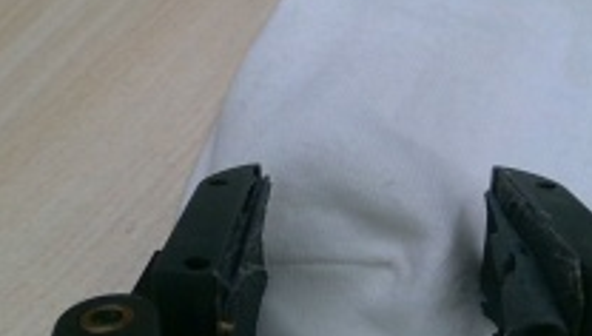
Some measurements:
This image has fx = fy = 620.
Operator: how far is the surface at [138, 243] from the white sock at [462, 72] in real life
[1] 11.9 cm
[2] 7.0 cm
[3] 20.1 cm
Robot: [2] 7.0 cm
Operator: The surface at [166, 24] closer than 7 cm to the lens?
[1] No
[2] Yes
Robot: [1] No
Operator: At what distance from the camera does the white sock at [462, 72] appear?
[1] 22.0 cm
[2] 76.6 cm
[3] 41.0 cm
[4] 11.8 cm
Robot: [4] 11.8 cm
